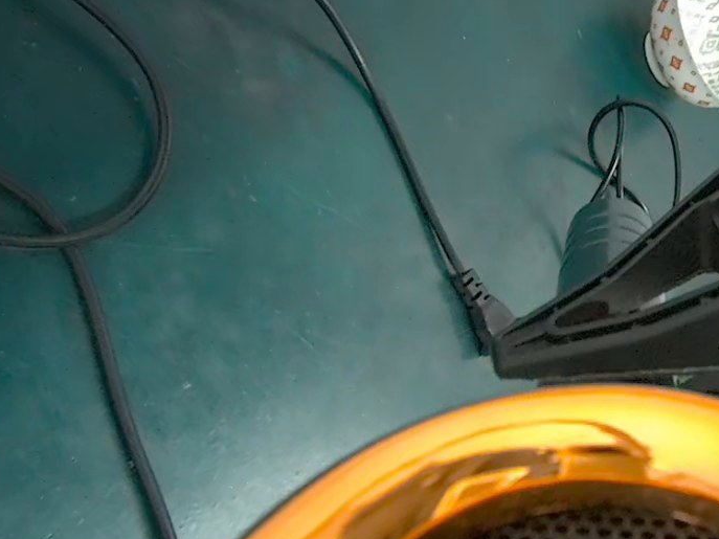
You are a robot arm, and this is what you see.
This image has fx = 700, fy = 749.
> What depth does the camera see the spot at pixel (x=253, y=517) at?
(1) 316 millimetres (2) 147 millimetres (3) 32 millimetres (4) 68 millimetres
1
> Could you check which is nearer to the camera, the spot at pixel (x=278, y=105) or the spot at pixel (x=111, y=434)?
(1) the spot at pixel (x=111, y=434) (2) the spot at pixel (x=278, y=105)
1
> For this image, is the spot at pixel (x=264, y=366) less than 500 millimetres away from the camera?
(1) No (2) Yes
2
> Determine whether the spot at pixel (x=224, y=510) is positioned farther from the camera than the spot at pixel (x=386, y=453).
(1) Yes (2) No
1
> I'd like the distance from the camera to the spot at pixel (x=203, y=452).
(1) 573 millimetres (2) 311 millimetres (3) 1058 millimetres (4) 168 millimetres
2
